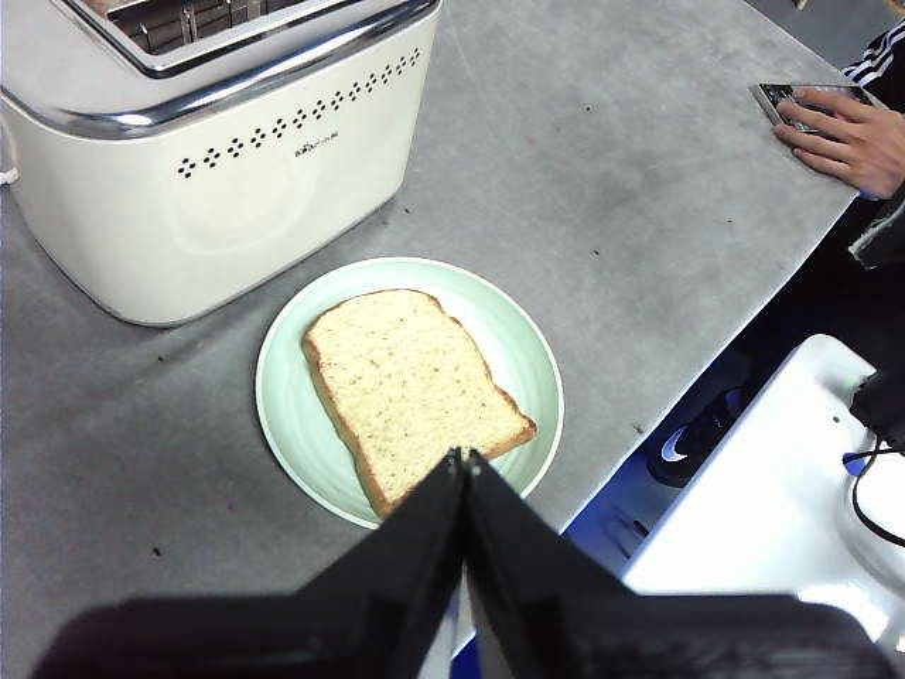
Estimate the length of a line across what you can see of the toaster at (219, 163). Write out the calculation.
Actual span: about 24.2 cm
Endpoints: (12, 163), (406, 163)
Apparent span = 406 - 12 = 394 px
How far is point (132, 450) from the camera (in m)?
0.376
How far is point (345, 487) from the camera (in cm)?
38.9
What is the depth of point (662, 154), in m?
0.637
